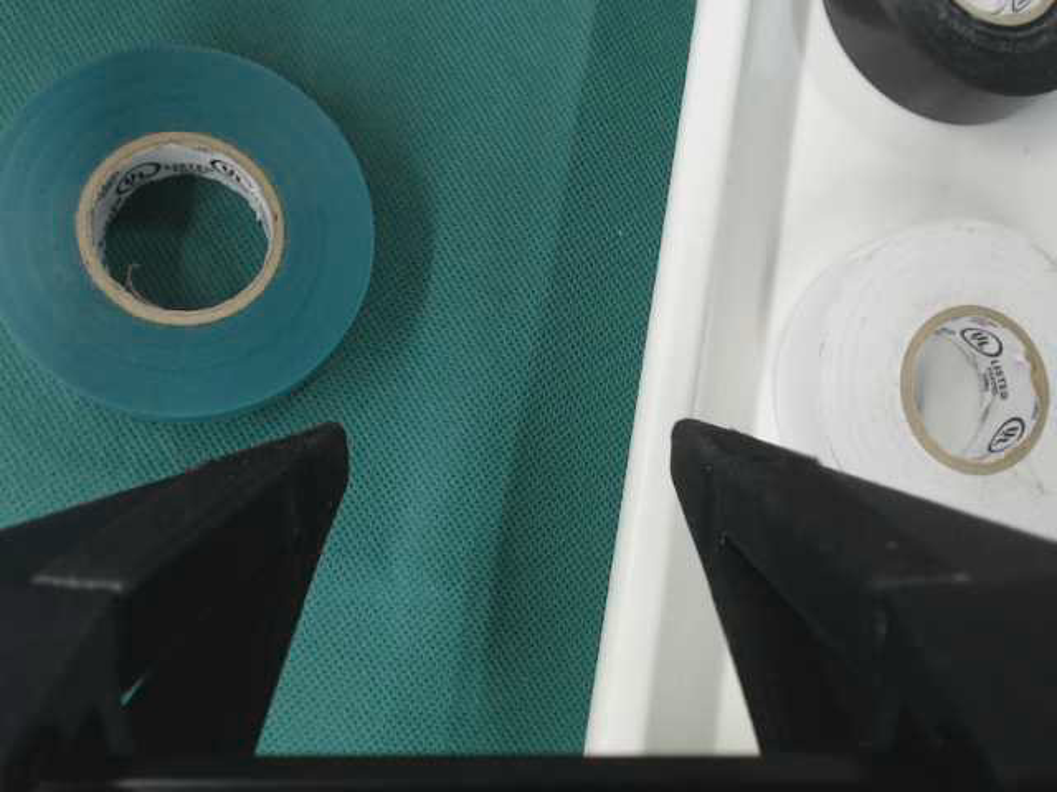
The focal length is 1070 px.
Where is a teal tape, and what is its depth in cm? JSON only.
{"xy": [182, 345], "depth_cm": 19.7}
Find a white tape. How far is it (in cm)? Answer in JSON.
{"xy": [861, 345], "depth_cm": 22.6}
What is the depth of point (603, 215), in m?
0.240
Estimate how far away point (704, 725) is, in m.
0.228
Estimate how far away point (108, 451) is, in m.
0.208
